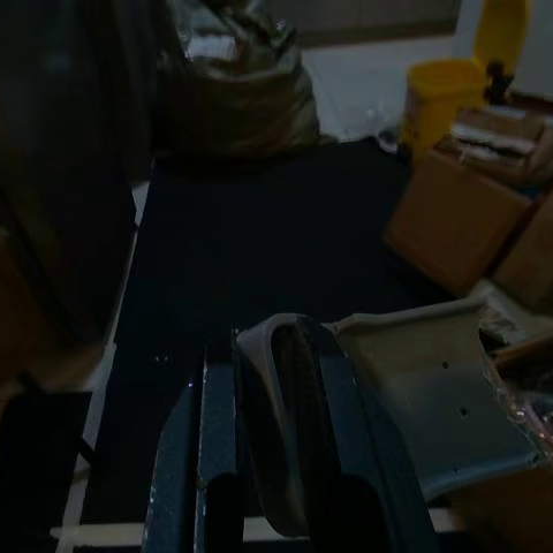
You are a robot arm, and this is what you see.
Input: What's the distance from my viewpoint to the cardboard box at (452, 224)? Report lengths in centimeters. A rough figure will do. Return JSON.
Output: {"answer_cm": 96}
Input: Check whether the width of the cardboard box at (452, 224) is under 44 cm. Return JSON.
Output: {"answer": true}
